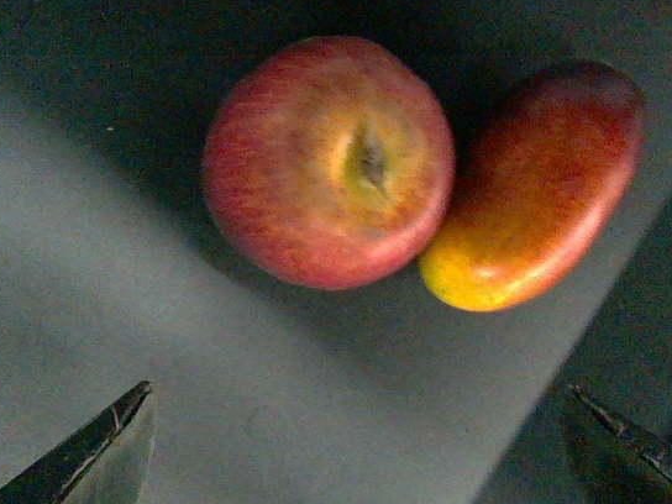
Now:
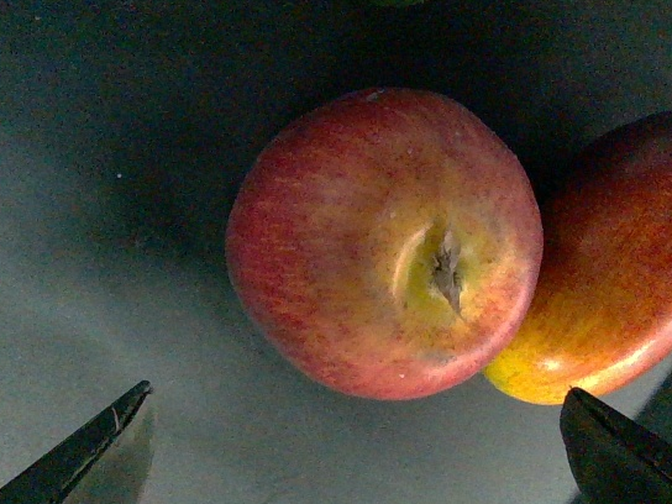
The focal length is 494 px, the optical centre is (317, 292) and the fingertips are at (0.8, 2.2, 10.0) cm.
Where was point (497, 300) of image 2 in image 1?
[415, 189]
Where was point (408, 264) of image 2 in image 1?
[342, 159]
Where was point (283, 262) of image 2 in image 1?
[246, 165]
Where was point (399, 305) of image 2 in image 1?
[338, 190]
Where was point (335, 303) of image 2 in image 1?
[288, 189]
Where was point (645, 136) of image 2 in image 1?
[544, 78]
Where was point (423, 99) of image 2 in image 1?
[347, 39]
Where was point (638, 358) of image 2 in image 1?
[551, 258]
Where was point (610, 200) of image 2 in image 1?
[517, 131]
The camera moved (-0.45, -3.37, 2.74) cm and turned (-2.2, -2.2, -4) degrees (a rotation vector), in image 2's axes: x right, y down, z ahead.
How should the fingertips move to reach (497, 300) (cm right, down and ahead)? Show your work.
Match in image 1: (415, 189)
Lens distortion: small
With the camera's turn undone = (415, 189) rotated by (2.2, 2.2, 4) degrees = (444, 176)
Disparity in y = 176 - 300 = -124 px
Pixels from centre = 176 - 292 = -116 px
Depth = (focal length * move down - pixels from centre * move ahead) / disparity = (494 * (-3.37) - (-116) * 2.74) / (-124) = (-1664.78 - (-317.84)) / (-124) = -1346.94 / (-124) = 10.9 cm
Right of the camera = (x - centre x) * depth / focal length = (497 - 317) * 10.9 / 494 = 4.0 cm
Down from the camera = (y - centre y) * depth / focal length = (300 - 292) * 10.9 / 494 = 0.2 cm
Offset = (right, down, depth) - fingertips = (4.0, 0.2, 10.9) - (0.8, 2.2, 10.0) = (3.2, -2.0, 0.9) cm
Between the fingers? no
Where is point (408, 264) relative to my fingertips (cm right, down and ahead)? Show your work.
Match in image 1: (342, 159)
Lens distortion: small
With the camera's turn undone = (342, 159) rotated by (2.2, 2.2, 4) degrees = (371, 141)
Disparity in y = 141 - 264 = -123 px
Pixels from centre = 141 - 292 = -151 px
Depth = (focal length * move down - pixels from centre * move ahead) / disparity = (494 * (-3.37) - (-151) * 2.74) / (-123) = (-1664.78 - (-413.74)) / (-123) = -1251.04 / (-123) = 10.2 cm
Right of the camera = (x - centre x) * depth / focal length = (408 - 317) * 10.2 / 494 = 1.9 cm
Down from the camera = (y - centre y) * depth / focal length = (264 - 292) * 10.2 / 494 = -0.6 cm
Offset = (right, down, depth) - fingertips = (1.9, -0.6, 10.2) - (0.8, 2.2, 10.0) = (1.1, -2.8, 0.2) cm
Between the fingers? no
